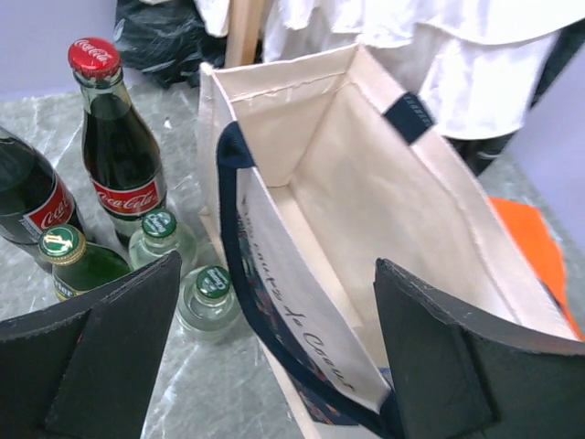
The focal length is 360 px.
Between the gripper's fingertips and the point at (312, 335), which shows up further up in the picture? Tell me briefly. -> The gripper's fingertips are further up in the picture.
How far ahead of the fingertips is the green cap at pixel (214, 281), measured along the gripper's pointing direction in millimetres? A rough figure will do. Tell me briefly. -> 62 mm or so.
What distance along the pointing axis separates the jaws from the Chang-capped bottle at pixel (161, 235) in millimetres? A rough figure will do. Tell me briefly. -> About 93 mm along the axis.
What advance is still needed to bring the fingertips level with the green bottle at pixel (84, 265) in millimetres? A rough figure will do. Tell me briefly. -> About 68 mm.
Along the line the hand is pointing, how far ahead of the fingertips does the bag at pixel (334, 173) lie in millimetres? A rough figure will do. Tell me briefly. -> About 230 mm, forward only.
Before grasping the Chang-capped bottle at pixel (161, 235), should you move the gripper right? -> No
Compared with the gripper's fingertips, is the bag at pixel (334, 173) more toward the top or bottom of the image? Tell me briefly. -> The bag at pixel (334, 173) is closer to the top edge than the gripper's fingertips.
